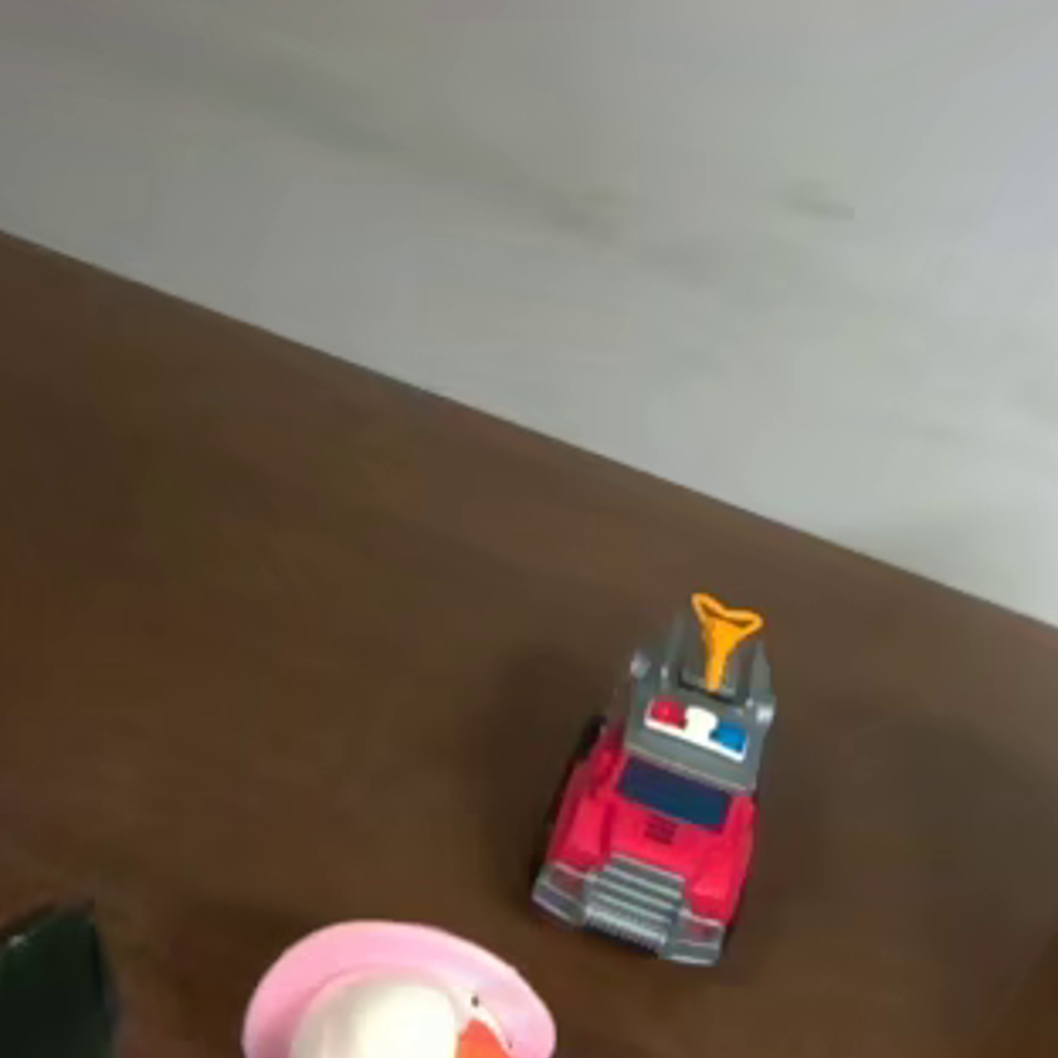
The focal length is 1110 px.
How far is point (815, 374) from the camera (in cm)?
59.7
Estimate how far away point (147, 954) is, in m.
0.278
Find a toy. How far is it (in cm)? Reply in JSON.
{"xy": [656, 808], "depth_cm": 31.2}
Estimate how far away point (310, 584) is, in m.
0.439
